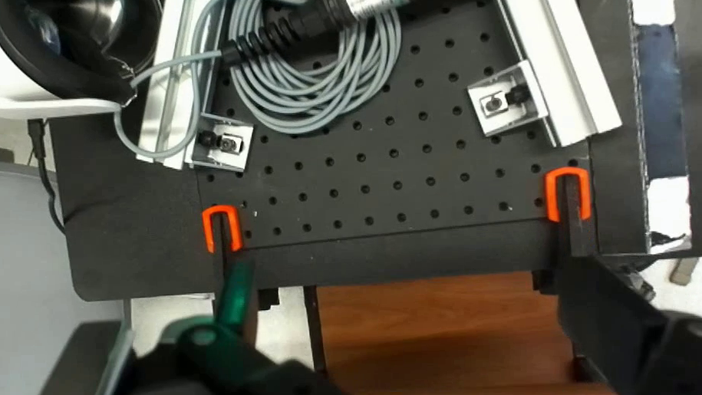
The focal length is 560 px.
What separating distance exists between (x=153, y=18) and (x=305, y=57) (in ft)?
0.456

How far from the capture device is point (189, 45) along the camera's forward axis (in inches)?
17.55

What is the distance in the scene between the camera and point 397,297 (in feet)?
3.894

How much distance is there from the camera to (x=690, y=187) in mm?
428

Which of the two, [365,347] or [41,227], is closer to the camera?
[41,227]

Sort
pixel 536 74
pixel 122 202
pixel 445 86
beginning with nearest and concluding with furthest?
pixel 536 74 < pixel 445 86 < pixel 122 202

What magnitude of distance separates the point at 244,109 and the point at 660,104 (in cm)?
32.1

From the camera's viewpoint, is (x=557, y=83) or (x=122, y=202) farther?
(x=122, y=202)

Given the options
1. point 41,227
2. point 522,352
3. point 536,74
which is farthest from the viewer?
point 522,352

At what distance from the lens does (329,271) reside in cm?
47.8

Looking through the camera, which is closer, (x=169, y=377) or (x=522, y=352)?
(x=169, y=377)

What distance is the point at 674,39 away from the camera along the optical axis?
0.424 meters

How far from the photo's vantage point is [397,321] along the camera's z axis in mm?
1198

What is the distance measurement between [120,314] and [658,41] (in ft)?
2.487

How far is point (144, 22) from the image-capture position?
1.559ft

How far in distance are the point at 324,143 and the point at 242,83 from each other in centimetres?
8.3

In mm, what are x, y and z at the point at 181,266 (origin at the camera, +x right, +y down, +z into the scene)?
(-155, 63, 502)

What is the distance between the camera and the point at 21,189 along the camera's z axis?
854mm

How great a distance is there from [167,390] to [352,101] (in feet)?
1.237

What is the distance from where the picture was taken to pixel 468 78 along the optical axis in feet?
1.459

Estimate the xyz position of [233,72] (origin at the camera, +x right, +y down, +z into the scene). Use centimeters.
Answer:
(-9.6, -10.2, 45.7)

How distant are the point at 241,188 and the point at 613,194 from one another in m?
0.296

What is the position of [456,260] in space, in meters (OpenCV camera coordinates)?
(0.085, 0.051, 0.461)
